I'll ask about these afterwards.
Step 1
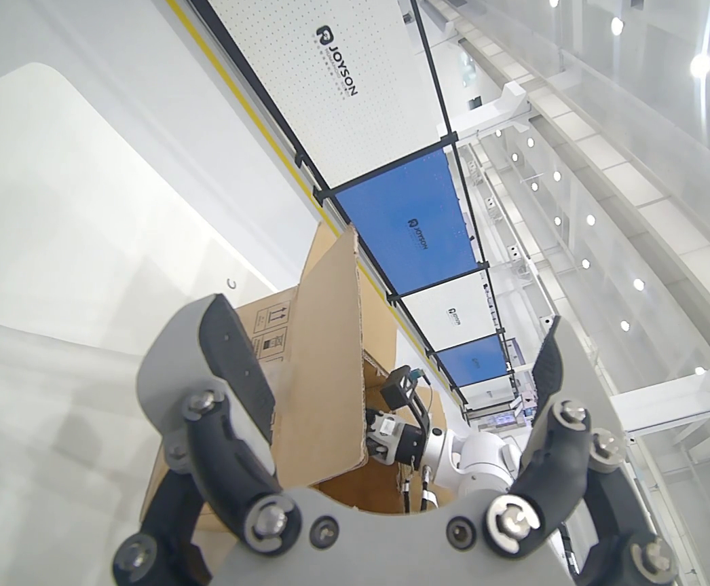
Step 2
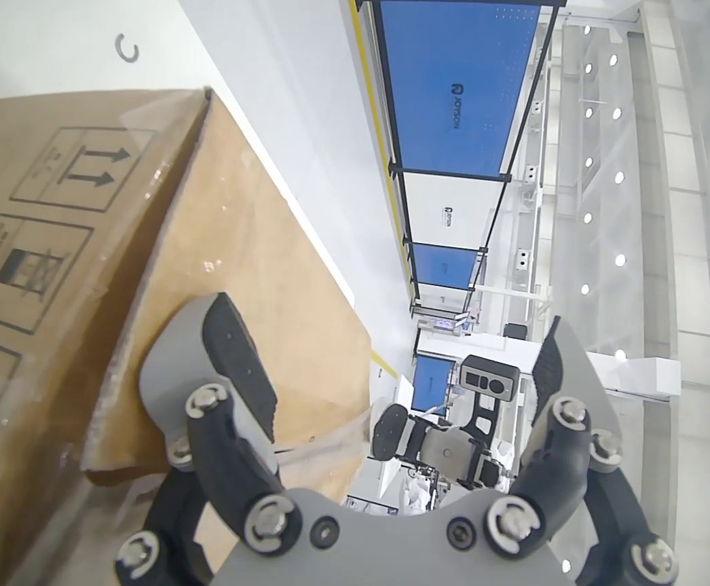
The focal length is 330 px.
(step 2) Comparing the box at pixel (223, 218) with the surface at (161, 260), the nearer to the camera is the surface at (161, 260).
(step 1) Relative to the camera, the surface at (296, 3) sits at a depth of 186 cm.
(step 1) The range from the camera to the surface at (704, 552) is 415 cm.
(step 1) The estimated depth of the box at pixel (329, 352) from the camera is 27 cm.
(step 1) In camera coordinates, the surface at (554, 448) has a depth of 7 cm.
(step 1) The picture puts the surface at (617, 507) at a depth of 6 cm.
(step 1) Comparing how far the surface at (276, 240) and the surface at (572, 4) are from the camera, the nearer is the surface at (276, 240).
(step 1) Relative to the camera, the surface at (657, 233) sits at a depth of 453 cm.
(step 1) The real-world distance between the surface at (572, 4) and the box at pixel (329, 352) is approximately 808 cm.
